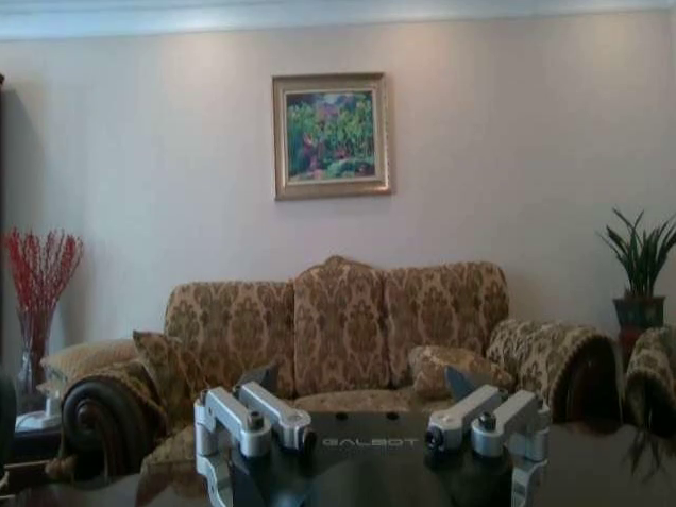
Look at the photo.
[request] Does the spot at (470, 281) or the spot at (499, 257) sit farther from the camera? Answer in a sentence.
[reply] The spot at (499, 257) is more distant.
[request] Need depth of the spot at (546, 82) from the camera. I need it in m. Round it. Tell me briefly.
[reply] 2.6 m or so.
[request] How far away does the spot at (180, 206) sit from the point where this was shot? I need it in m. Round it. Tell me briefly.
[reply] Around 2.4 m.
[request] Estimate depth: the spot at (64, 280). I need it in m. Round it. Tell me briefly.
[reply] 2.2 m, roughly.
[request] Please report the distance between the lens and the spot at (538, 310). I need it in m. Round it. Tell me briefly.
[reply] 2.4 m from the camera.
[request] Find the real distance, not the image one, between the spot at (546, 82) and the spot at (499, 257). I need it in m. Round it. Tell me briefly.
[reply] Close to 1.1 m.
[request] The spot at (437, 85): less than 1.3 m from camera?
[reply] no
